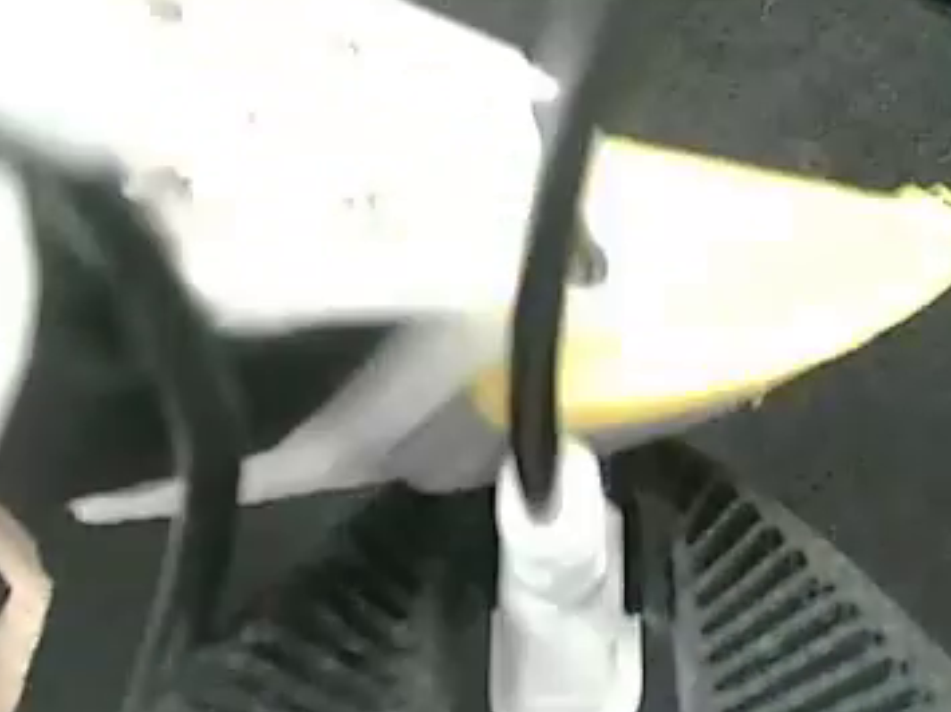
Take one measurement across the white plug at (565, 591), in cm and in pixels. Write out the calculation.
Actual size ≈ 1.2 cm
Endpoints: (496, 591), (625, 591)
Apparent size = 625 - 496 = 129 px
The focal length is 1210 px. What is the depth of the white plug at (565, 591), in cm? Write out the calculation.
Depth = focal length × actual size / apparent size = 1210 × 1.2 / 129 = 11.3 cm
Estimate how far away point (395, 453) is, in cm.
10.6
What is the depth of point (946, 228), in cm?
12.8
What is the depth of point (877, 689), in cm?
9.3
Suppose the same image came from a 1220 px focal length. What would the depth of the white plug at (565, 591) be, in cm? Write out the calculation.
Depth = focal length × actual size / apparent size = 1220 × 1.2 / 129 = 11.3 cm
